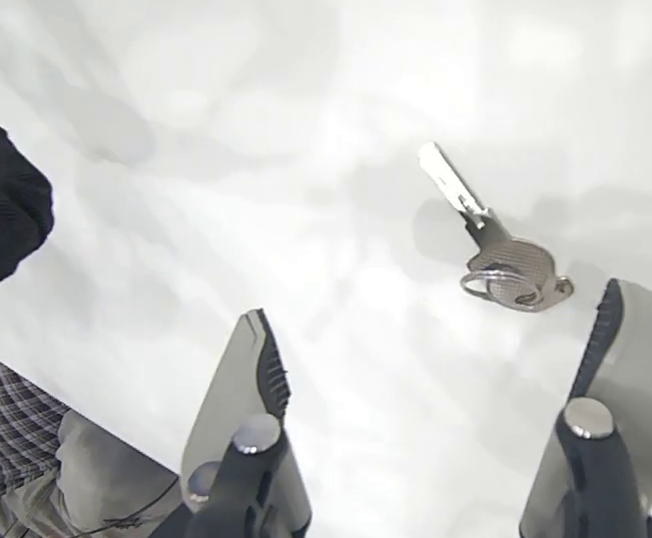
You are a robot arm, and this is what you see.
What's the distance from my viewpoint to the spot at (568, 307) in mm? -> Roughly 141 millimetres from the viewpoint.
What's the distance from my viewpoint to the key at (499, 252) in mm? -> Roughly 146 millimetres from the viewpoint.
What's the distance from my viewpoint to the spot at (197, 28) in mm? -> Roughly 184 millimetres from the viewpoint.
What's the distance from my viewpoint to the spot at (603, 52) in mm? -> Roughly 108 millimetres from the viewpoint.
What's the distance from my viewpoint to the spot at (36, 340) in mm? -> Roughly 428 millimetres from the viewpoint.
What's the distance from my viewpoint to the spot at (15, 311) in mm? -> Roughly 425 millimetres from the viewpoint.
